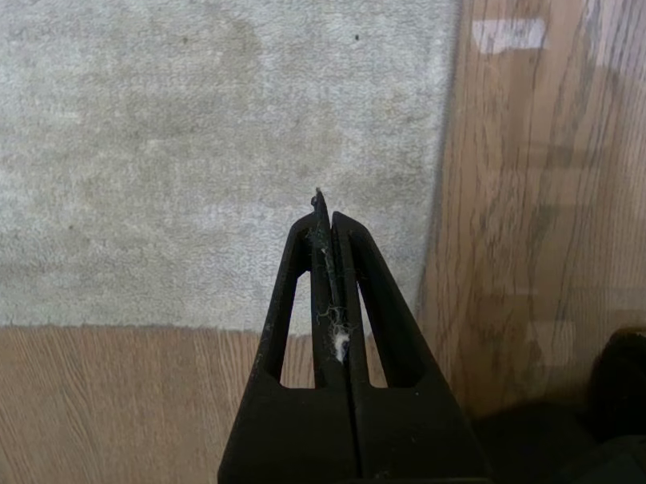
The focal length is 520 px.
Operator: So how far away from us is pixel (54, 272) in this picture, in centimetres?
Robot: Approximately 48.9 centimetres.
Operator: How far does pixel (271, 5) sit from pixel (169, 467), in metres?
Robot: I get 0.518 metres.
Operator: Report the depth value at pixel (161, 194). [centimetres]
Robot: It's about 46.4 centimetres away.
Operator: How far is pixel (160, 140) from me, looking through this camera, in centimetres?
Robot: Estimated at 44.5 centimetres.
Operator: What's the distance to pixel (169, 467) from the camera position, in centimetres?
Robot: 60.2 centimetres, roughly.
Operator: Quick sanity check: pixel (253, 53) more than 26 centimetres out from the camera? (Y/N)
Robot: Y.
